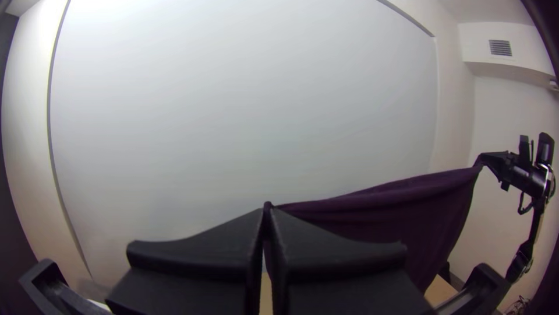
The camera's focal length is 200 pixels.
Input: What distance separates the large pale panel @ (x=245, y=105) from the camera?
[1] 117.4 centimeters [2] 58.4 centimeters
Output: 2
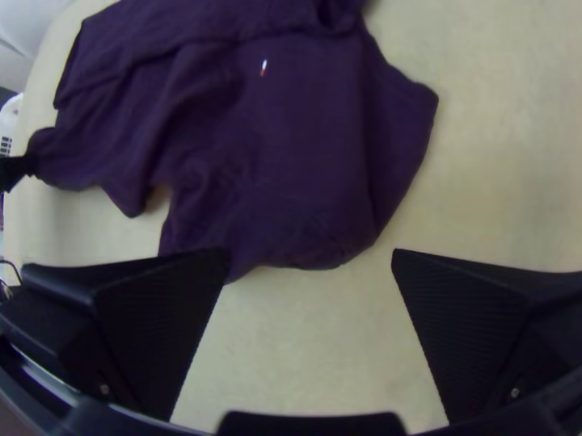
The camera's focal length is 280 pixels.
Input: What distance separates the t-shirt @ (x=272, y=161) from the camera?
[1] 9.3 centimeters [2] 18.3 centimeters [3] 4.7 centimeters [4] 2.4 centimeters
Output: 2
